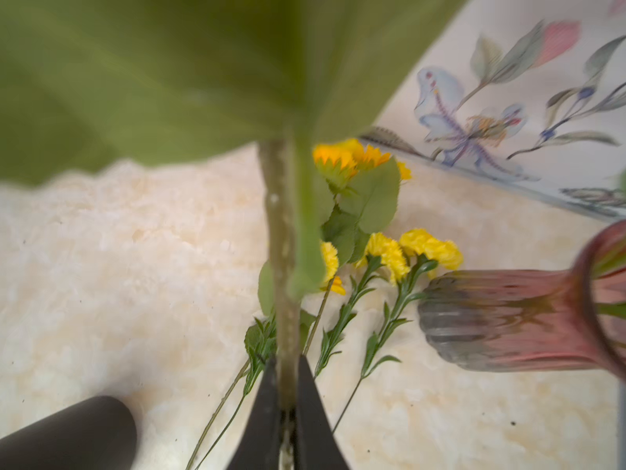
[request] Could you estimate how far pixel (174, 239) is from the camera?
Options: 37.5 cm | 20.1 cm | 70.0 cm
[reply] 37.5 cm
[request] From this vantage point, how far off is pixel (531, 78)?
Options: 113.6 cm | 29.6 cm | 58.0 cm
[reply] 29.6 cm
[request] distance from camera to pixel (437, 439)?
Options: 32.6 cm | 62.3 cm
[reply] 32.6 cm
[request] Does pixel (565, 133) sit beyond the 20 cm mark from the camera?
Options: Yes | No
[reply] Yes
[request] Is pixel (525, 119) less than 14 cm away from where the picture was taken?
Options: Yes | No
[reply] No
